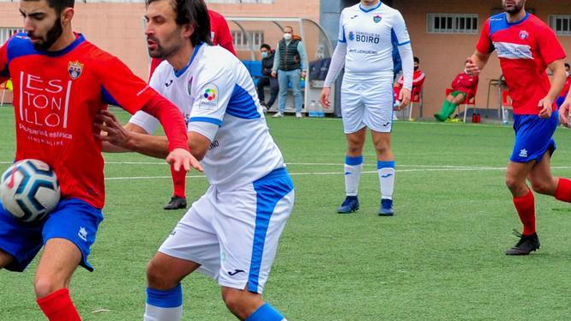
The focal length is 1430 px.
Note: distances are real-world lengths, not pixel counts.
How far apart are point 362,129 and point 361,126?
41 mm

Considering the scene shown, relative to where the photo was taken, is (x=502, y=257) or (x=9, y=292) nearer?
(x=9, y=292)

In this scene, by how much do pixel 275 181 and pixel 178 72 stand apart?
60 cm

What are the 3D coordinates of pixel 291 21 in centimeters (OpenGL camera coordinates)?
(16, 346, -3571)

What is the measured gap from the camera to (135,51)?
3860 centimetres

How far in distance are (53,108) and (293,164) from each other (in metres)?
13.5

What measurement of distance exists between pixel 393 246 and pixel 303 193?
409 centimetres

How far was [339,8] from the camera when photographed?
35515 mm

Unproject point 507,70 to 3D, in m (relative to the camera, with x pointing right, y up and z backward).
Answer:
(1.79, 0.72, -11.46)

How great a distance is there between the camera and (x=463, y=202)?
14.6 metres

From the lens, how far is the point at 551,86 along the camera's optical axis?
35.6ft

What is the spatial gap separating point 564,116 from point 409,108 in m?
26.3

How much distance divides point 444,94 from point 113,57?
30.8 metres

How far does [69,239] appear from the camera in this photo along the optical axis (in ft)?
18.4

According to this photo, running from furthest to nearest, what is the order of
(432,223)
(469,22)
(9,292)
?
(469,22), (432,223), (9,292)

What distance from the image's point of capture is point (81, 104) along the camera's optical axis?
5.70 m

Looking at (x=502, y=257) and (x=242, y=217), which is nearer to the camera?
(x=242, y=217)

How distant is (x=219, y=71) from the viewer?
18.9 feet

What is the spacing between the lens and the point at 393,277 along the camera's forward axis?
31.8 ft

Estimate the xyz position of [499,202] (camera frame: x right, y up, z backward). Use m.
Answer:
(2.20, -0.44, -14.62)

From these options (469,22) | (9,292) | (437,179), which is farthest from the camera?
(469,22)

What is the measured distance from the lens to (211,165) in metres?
5.95

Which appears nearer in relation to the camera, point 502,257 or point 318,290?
point 318,290
